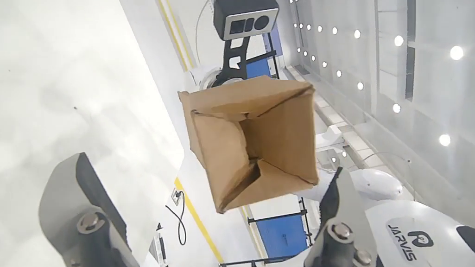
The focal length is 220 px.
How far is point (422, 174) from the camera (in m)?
4.629
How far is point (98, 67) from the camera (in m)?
0.461
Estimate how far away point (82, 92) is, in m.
0.408
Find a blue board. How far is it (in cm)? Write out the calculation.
Pixel: (283, 236)
Edges: (263, 240), (305, 233)
Size in the image = √((305 − 263)² + (240 − 233)²) = 43 px
Physical size ≈ 69.8 cm
Distance from the camera = focal length × physical size / size in the image = 220 × 69.8 / 43 = 357.1 cm
